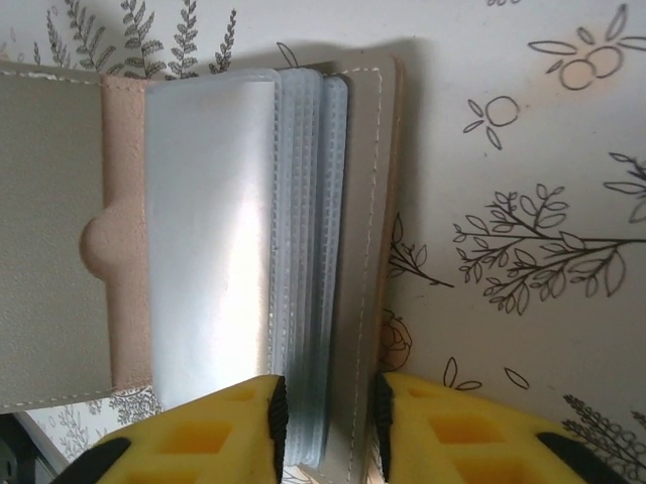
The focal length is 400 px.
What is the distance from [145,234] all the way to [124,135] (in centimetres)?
3.0

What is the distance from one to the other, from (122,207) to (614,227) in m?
0.125

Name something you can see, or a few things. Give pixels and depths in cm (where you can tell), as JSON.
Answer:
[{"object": "stitched back cover", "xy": [368, 202], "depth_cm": 8.2}, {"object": "clear plastic sleeves", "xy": [207, 223]}]

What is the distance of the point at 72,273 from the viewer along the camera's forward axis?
119 millimetres

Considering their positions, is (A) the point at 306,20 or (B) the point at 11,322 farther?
(B) the point at 11,322

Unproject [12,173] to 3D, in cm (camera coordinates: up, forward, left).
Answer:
(1.9, 10.7, 8.6)

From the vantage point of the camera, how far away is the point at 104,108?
114mm

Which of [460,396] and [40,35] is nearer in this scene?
[460,396]

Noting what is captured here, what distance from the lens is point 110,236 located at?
0.122 meters

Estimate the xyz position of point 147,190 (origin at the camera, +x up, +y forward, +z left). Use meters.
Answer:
(0.015, 0.116, 0.053)

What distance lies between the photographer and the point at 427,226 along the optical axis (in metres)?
0.085

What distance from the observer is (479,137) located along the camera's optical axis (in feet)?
0.251

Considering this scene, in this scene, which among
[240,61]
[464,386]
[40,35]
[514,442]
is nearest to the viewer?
[514,442]

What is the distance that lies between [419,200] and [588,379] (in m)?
0.046

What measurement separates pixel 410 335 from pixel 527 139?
4.8cm

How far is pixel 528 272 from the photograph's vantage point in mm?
75

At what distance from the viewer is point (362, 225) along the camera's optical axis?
0.083 meters

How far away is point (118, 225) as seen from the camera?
4.79 inches
